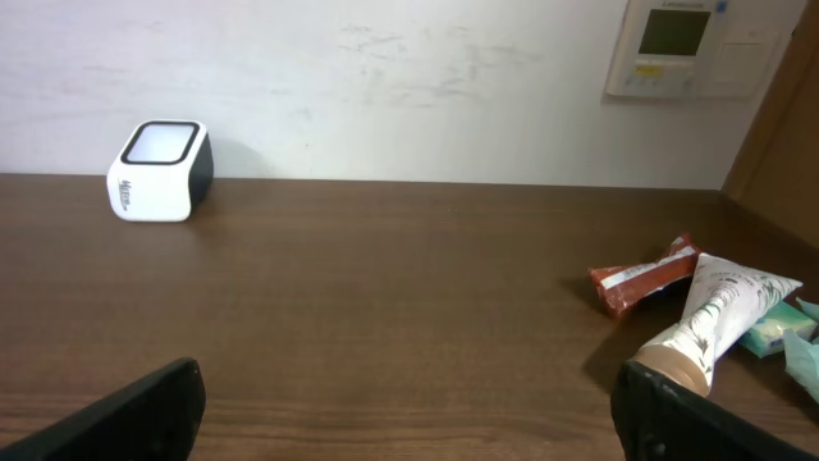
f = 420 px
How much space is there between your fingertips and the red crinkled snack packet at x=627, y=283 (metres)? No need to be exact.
0.35
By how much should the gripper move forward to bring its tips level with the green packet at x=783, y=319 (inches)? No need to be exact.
8
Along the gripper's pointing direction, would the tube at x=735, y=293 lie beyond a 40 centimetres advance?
Nope
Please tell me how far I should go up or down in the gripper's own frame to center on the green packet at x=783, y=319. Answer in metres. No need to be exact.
down 0.14
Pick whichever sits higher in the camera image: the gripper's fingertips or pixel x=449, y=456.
The gripper's fingertips
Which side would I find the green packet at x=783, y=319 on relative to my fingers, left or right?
right
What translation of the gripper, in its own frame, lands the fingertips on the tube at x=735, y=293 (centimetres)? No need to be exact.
right 26; down 11; forward 20
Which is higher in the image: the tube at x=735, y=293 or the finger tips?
The tube at x=735, y=293
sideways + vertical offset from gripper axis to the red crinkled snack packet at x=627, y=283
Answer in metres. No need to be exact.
right 0.20; down 0.13
